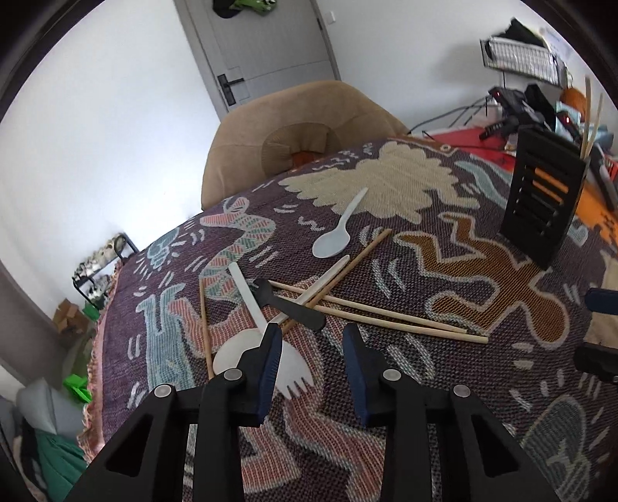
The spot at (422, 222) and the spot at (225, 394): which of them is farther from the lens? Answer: The spot at (422, 222)
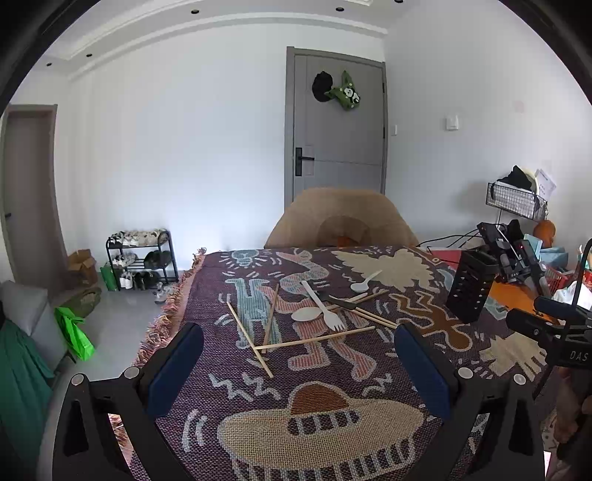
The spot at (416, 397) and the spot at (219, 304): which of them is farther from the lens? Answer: The spot at (219, 304)
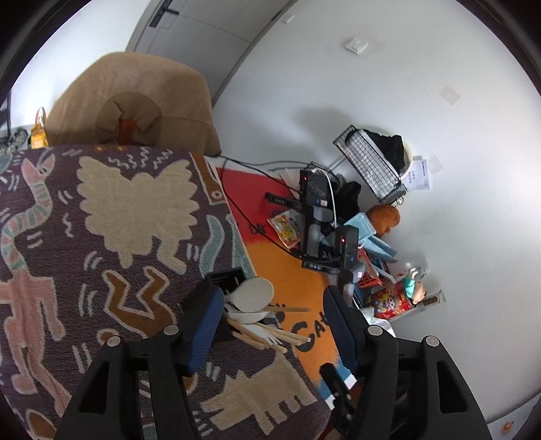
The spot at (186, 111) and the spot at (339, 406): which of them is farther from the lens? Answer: The spot at (186, 111)
